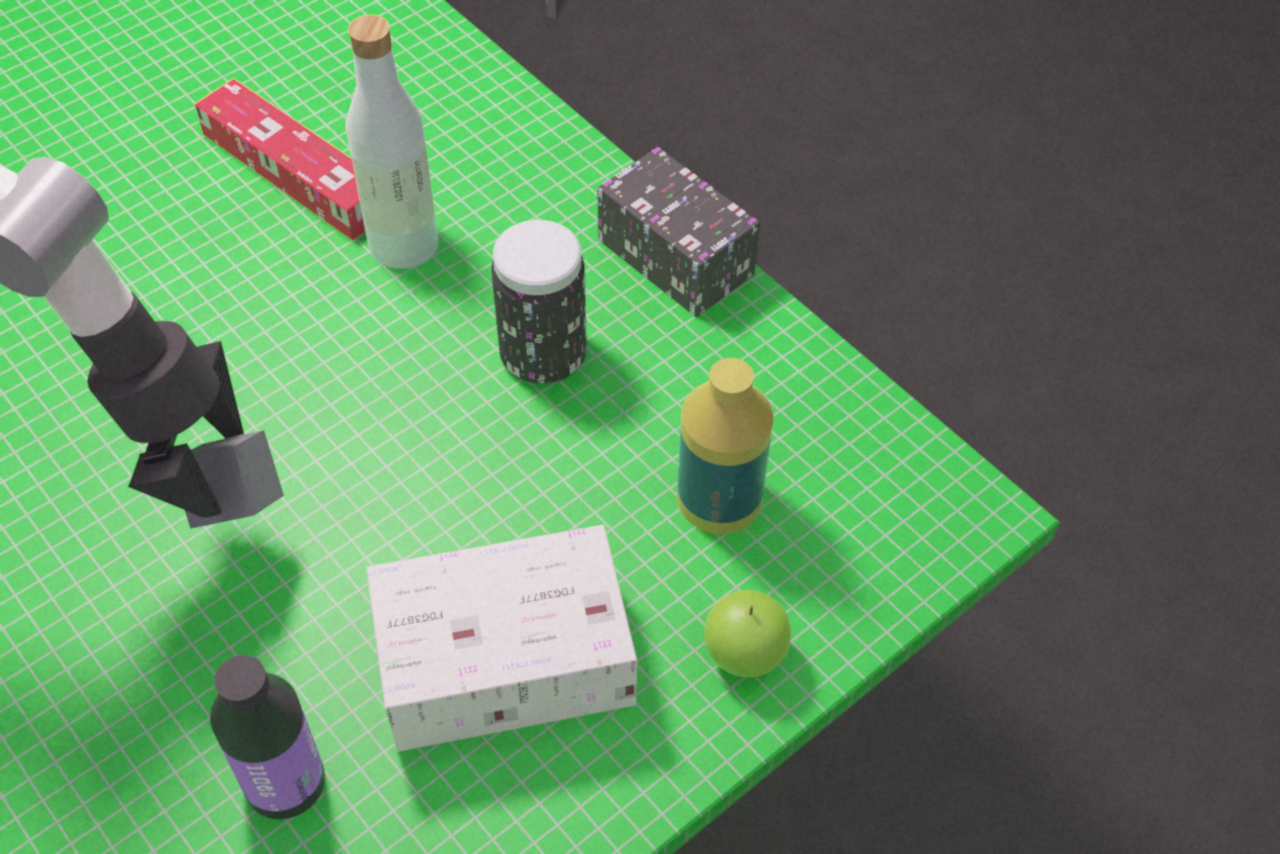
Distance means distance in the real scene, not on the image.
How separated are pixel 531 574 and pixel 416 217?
363 millimetres

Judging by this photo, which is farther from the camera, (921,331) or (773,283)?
(921,331)

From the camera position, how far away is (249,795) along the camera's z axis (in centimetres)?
99.1

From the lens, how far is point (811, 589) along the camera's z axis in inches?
44.17

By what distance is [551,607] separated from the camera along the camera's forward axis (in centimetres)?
103.3

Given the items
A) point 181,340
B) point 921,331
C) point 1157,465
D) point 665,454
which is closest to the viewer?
point 181,340

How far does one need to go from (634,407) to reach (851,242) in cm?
101.7

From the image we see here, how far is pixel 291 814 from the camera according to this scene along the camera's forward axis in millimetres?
1010

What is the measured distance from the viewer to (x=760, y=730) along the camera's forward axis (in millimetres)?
1056

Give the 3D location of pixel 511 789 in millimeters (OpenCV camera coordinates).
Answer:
(-86, 243, 1028)

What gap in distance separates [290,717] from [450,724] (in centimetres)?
12.7

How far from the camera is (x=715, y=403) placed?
3.460ft

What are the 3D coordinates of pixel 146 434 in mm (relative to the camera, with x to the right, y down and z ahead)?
(-321, 5, 996)

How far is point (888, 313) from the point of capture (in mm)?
2081

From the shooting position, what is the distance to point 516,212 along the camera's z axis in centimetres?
134.2

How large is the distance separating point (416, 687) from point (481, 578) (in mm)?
90

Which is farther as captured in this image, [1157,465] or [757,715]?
[1157,465]
